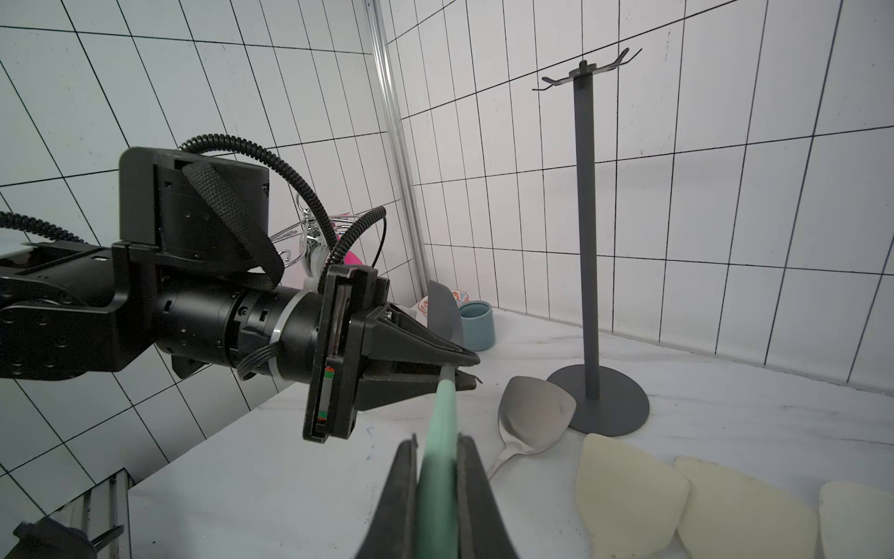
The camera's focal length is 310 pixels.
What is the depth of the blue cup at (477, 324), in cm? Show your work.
Real size ~ 9.6 cm
Opposite edges: (475, 301), (480, 350)
Size in the image = sqrt((480 - 475)**2 + (350 - 301)**2) = 49 px
Depth = focal length * real size / size in the image = 310 * 9.6 / 49 = 60.7 cm
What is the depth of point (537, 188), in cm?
64.0
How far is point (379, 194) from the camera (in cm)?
82.7
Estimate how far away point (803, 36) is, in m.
0.359
